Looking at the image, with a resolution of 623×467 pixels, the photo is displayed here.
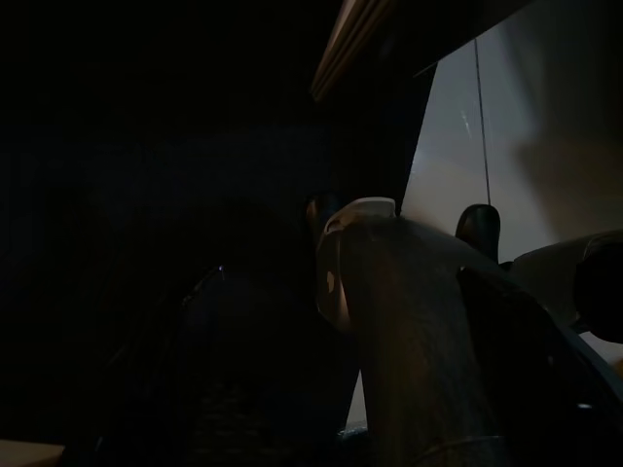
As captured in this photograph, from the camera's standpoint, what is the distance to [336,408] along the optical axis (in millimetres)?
661

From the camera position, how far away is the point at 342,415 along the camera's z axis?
66.6 cm

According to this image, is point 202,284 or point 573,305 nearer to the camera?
point 202,284

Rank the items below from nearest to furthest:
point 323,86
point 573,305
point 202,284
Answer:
1. point 202,284
2. point 573,305
3. point 323,86

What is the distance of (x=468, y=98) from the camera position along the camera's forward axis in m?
0.635

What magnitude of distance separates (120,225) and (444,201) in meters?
0.517

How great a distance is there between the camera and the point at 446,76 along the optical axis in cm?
62.6

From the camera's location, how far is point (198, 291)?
9.0 cm

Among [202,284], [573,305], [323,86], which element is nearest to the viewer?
[202,284]

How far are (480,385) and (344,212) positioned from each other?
23.0 cm

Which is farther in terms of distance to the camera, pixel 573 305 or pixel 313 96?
pixel 313 96

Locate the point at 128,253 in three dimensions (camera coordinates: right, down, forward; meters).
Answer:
(-0.280, 0.029, 0.579)

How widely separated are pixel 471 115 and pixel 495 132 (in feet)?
0.177

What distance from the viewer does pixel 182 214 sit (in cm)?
58.3

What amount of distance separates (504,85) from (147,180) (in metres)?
0.597

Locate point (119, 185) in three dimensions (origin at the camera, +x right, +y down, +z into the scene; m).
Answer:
(-0.288, -0.073, 0.569)

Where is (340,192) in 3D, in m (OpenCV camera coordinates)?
(0.043, -0.067, 0.614)

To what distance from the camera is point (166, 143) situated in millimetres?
572

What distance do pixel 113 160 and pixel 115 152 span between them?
1.2 centimetres

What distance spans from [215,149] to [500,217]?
1.611 ft

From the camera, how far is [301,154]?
1.969 feet

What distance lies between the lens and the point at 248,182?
594 millimetres

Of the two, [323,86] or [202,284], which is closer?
[202,284]
